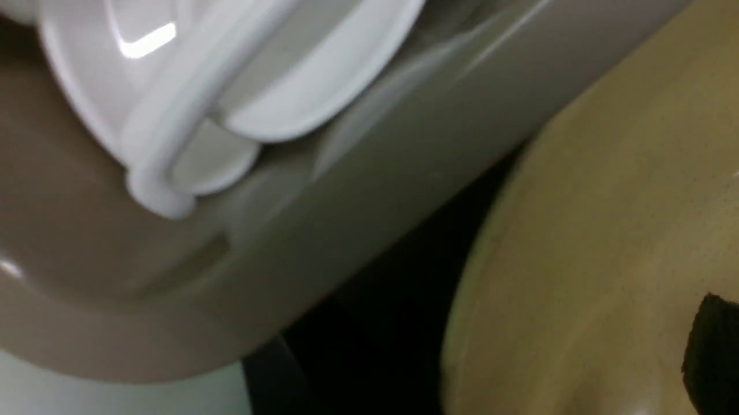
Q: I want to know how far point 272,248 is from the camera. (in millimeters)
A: 73 mm
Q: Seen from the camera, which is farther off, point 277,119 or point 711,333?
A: point 711,333
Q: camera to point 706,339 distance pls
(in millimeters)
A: 115 mm
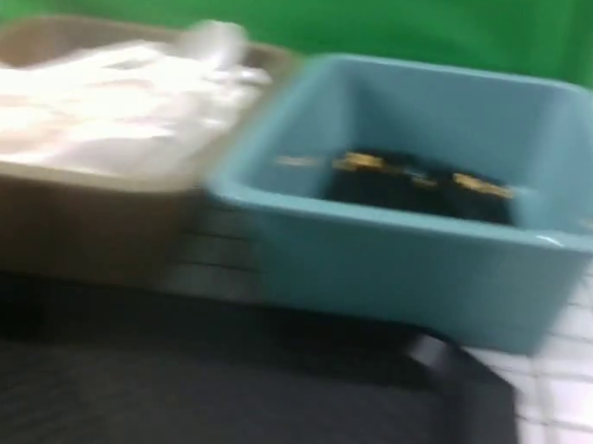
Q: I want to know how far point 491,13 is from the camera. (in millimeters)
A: 630 mm
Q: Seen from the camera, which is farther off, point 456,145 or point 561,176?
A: point 456,145
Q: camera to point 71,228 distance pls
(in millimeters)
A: 429 mm
